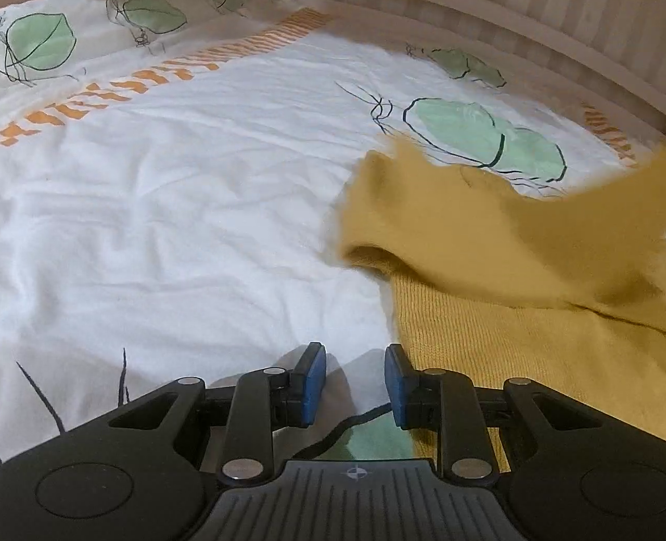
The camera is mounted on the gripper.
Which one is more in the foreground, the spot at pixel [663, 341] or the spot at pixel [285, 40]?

the spot at pixel [663, 341]

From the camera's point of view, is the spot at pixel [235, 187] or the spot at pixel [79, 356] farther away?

the spot at pixel [235, 187]

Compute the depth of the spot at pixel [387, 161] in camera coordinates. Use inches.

9.7 in

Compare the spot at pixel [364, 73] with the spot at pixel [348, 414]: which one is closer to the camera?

the spot at pixel [348, 414]

